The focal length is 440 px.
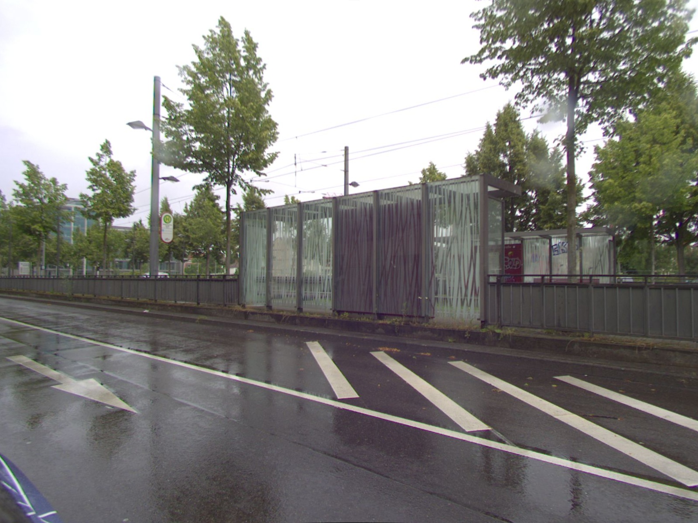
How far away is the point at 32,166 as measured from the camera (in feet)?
86.3

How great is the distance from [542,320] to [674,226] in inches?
986

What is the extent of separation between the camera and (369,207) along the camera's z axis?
9.43 m

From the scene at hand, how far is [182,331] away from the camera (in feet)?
46.8

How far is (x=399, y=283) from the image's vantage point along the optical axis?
887cm

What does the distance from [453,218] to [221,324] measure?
6730 mm

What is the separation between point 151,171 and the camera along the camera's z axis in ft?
55.3

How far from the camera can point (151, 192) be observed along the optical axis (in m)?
16.8

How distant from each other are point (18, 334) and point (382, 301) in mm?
8906

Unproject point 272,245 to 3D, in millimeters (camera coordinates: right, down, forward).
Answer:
(-1970, -415, 11351)

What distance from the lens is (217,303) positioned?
1295cm

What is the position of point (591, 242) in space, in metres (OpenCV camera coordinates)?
(9.90, -0.73, 17.58)

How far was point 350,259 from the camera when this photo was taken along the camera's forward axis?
384 inches

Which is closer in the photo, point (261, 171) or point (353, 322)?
point (353, 322)

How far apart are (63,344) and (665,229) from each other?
95.7 ft

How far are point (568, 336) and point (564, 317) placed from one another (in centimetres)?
28

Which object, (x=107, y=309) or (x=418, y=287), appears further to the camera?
(x=107, y=309)

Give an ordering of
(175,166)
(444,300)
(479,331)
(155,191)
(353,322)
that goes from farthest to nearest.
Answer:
(155,191) → (175,166) → (353,322) → (444,300) → (479,331)

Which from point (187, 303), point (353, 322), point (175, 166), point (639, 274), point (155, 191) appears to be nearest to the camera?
point (639, 274)

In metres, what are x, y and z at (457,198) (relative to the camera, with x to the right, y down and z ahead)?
(2.44, -1.37, 9.74)

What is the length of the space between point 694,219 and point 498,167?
11.4 m

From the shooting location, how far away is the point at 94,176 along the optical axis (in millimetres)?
19356

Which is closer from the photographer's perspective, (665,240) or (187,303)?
(187,303)
